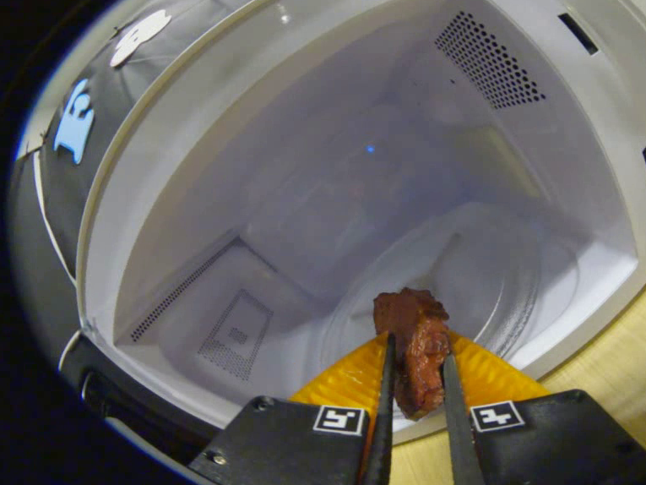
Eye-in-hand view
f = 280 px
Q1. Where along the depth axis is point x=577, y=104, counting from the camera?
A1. Approx. 52 millimeters

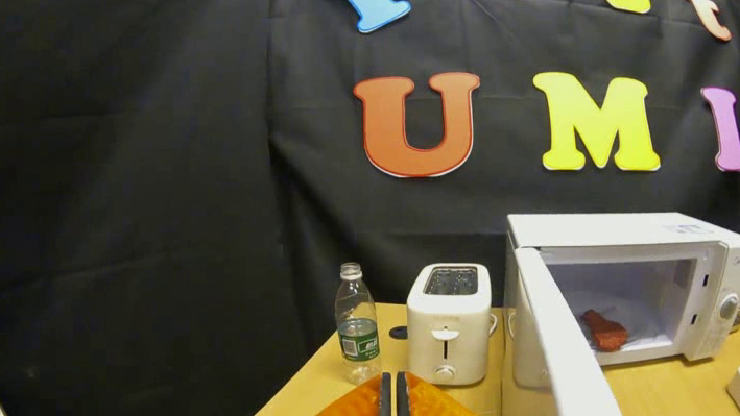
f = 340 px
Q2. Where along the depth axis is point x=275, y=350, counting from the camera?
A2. Approx. 860 millimeters

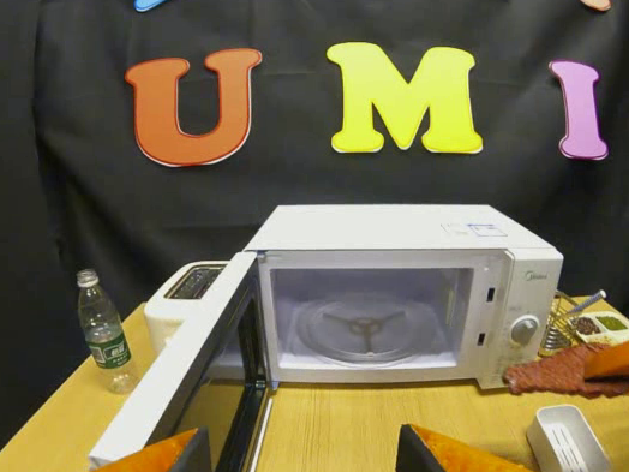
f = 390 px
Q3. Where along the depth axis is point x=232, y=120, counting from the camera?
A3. Approx. 825 millimeters

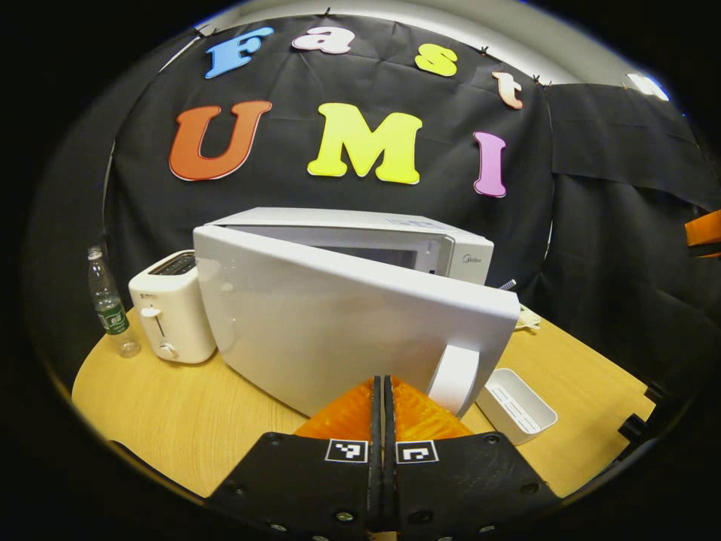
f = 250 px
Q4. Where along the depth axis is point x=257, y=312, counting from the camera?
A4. Approx. 208 millimeters

